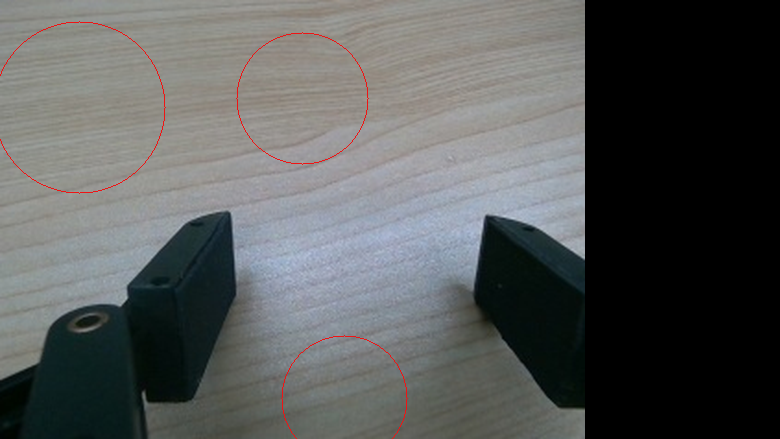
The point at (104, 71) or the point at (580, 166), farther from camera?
The point at (104, 71).
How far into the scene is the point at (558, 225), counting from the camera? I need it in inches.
4.7in.
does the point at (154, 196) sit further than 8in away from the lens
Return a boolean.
False
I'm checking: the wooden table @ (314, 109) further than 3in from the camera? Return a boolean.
True
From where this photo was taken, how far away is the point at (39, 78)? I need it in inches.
6.2in.
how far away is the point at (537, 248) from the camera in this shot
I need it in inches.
2.9in.
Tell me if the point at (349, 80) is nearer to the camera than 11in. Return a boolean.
True
